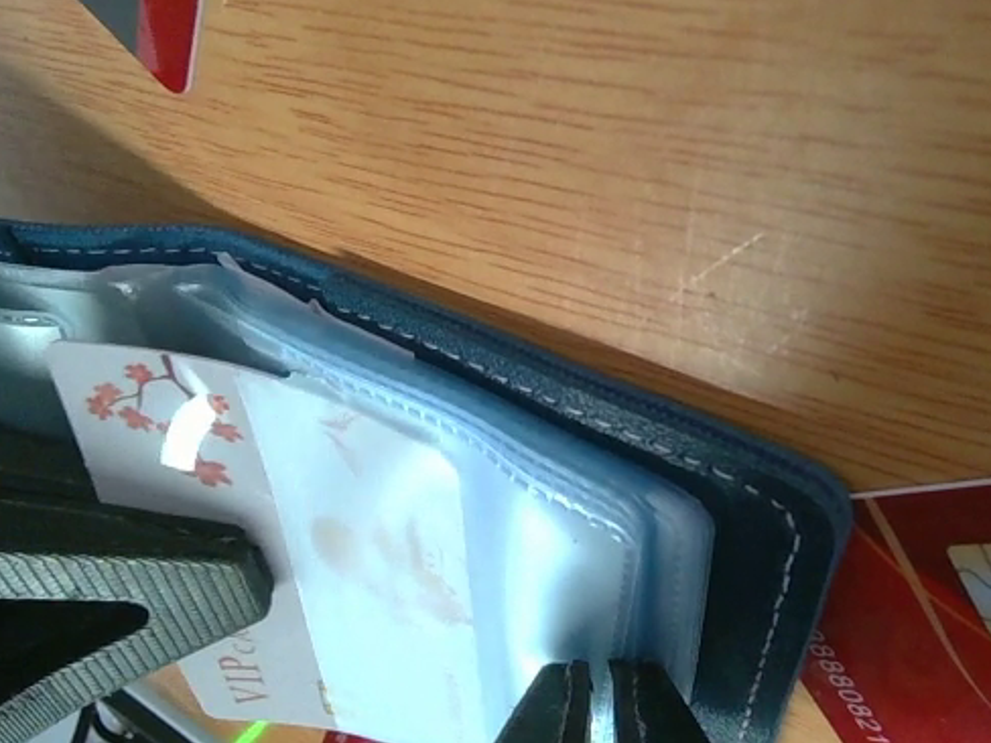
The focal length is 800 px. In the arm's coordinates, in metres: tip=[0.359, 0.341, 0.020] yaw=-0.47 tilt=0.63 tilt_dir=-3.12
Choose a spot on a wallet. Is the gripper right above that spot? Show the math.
Wallet: at (732, 522)
Going straight down, the gripper lands at: (602, 703)
Offset right in the image ~ 0.011 m
Offset up in the image ~ 0.032 m
Image right, in the arm's axes = (cos(yaw), sin(yaw)) = (cos(-0.47), sin(-0.47)) = (0.892, -0.453)
Image up, in the arm's axes = (-sin(yaw), cos(yaw)) = (0.453, 0.892)
Move = offset right * image right + offset up * image up = 0.011 * (0.892, -0.453) + 0.032 * (0.453, 0.892) = (0.024, 0.024) m
Goal = tip + move = (0.359, 0.341) + (0.024, 0.024) = (0.383, 0.365) m
Length of the move = sqrt(0.024**2 + 0.024**2) = 0.034 m
Lined up (within 0.02 m)? 0.034 >= 0.02, so no
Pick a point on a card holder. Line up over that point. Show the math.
Card holder: at (776, 508)
Going straight down, the gripper lands at: (602, 703)
Offset right in the image ~ 0.013 m
Offset up in the image ~ 0.036 m
Image right, in the arm's axes = (cos(yaw), sin(yaw)) = (cos(-0.47), sin(-0.47)) = (0.892, -0.453)
Image up, in the arm's axes = (-sin(yaw), cos(yaw)) = (0.453, 0.892)
Move = offset right * image right + offset up * image up = 0.013 * (0.892, -0.453) + 0.036 * (0.453, 0.892) = (0.028, 0.026) m
Goal = tip + move = (0.359, 0.341) + (0.028, 0.026) = (0.387, 0.367) m
Length of the move = sqrt(0.028**2 + 0.026**2) = 0.038 m
Lined up already (within 0.02 m)? 0.038 >= 0.02, so no
